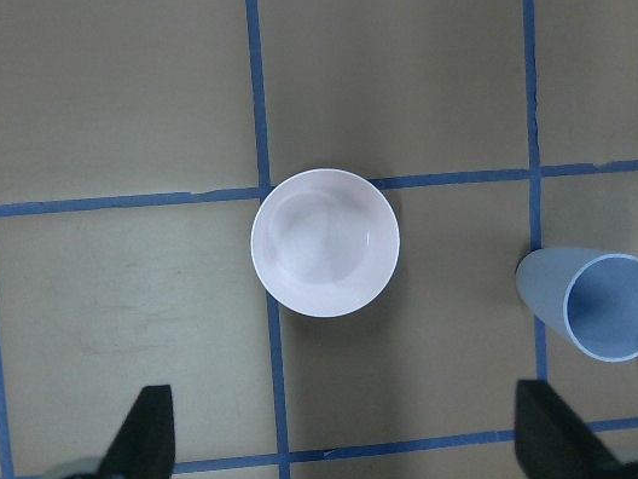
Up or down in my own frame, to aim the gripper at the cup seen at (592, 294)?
down
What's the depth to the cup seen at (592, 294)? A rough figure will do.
around 478 millimetres
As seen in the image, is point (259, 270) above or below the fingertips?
above
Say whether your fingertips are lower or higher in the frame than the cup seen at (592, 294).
lower
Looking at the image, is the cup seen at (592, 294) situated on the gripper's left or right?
right
